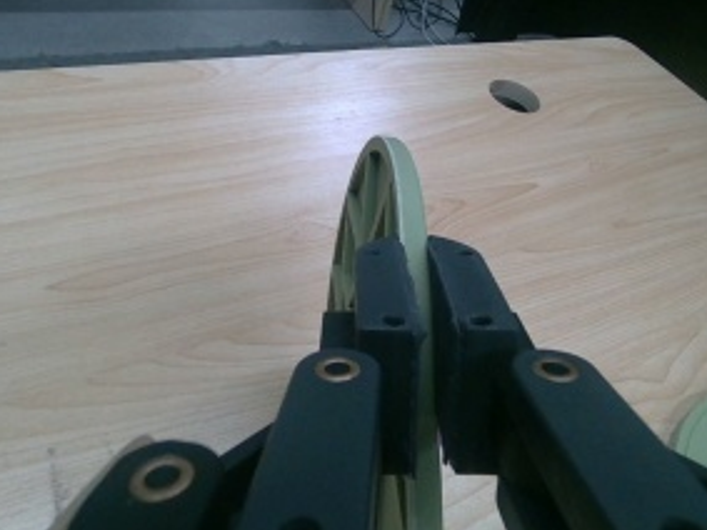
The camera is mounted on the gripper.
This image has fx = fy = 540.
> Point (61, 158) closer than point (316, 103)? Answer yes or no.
Yes
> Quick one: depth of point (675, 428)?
29.5 cm
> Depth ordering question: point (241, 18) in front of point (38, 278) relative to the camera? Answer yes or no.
No
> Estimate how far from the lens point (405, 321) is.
8.1 cm
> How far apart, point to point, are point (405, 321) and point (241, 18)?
166.3 cm
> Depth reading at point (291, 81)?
41.6 cm
